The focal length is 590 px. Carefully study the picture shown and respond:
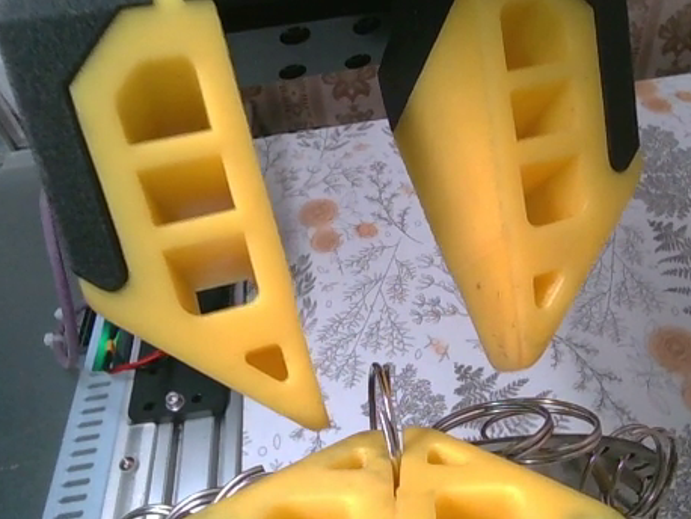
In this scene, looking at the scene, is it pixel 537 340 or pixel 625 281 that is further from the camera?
pixel 625 281

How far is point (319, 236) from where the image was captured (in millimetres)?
552

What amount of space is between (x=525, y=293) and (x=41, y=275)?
0.56m

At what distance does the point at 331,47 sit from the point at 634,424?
1.154 feet

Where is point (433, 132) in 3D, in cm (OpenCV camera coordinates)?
(1.7, -2.4, 11.1)

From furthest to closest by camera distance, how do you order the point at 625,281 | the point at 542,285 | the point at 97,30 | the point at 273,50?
1. the point at 625,281
2. the point at 273,50
3. the point at 542,285
4. the point at 97,30

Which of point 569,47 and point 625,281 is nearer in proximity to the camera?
point 569,47

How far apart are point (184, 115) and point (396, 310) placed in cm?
40.2

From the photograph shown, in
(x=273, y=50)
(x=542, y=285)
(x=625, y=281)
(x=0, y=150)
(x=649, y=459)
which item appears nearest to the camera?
(x=542, y=285)

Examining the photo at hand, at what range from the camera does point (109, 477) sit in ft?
1.37

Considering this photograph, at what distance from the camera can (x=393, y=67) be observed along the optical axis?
12.9cm

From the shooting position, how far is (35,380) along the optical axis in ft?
1.58

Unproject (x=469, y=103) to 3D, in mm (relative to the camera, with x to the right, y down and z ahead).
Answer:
(20, -25, 93)

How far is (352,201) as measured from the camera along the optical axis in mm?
578

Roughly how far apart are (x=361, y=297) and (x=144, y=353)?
0.18m

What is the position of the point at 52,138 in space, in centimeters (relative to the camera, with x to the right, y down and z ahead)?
(-3.7, -1.5, 7.6)

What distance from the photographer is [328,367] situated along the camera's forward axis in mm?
452

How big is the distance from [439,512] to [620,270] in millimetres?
461

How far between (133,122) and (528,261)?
6.2 centimetres

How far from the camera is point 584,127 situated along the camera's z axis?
3.55 inches

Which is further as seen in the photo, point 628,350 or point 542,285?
point 628,350

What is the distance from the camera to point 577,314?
1.483 ft

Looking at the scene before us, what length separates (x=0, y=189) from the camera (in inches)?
26.28
